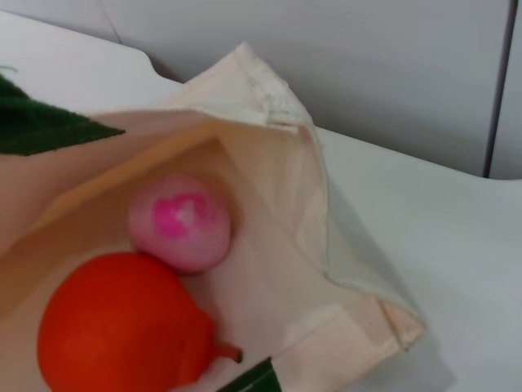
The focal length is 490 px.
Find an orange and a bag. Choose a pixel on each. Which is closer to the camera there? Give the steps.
Orange: at (124, 328), depth ≈ 24.9 cm
Bag: at (311, 314), depth ≈ 27.8 cm
Compare the depths: 24.9 < 27.8
Answer: orange
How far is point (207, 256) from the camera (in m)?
0.30
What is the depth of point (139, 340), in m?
0.25
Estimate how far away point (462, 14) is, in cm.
27.1
